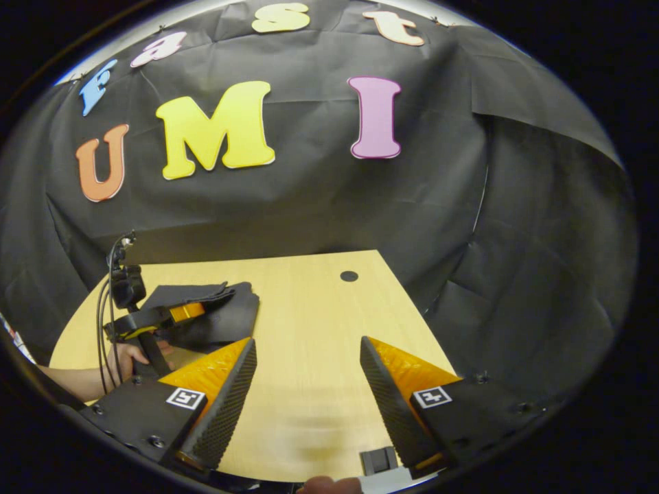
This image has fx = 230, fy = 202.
**Question:** What's the z-distance of the surface at <394, 249> from the camera?
**Answer:** 76.7 cm

**Question:** What's the z-distance of the surface at <247, 234> from the camera?
**Answer:** 68.1 cm

**Question:** What's the z-distance of the surface at <374, 242> from the camera?
**Answer:** 75.0 cm

